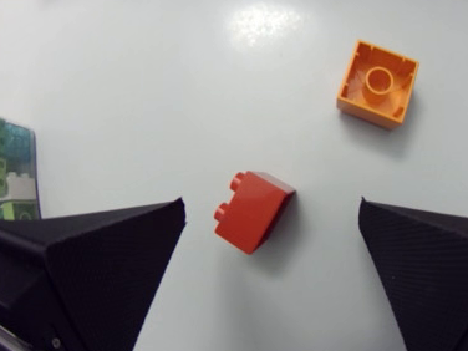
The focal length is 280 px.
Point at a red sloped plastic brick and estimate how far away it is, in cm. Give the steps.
Location: (255, 212)
Opposite edges: (231, 197), (273, 223)
Span in the image = sqrt((273 - 231)**2 + (223 - 197)**2) = 49 px
Physical span ~ 2.1 cm
Distance from the camera = focal length * physical span / span in the image = 280 * 2.1 / 49 = 12.0 cm
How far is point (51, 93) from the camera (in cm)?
19.7
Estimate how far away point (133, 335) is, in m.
0.06
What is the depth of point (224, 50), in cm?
16.2
